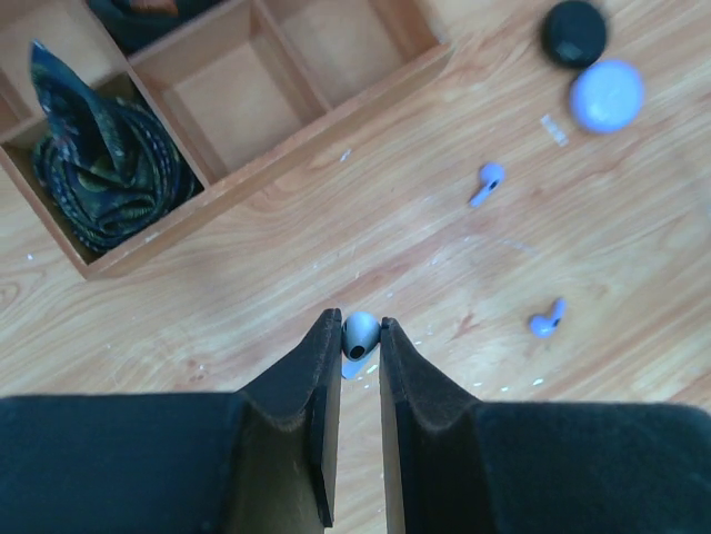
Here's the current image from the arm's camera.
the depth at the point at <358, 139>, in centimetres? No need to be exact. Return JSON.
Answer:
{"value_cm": 31}
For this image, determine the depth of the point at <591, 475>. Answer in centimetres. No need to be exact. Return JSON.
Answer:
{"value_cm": 3}
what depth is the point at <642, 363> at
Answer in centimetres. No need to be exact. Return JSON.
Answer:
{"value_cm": 33}
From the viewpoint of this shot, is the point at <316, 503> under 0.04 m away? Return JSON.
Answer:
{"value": false}
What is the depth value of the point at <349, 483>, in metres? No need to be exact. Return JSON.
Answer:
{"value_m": 0.31}
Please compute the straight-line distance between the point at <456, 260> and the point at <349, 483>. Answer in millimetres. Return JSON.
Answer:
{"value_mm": 178}
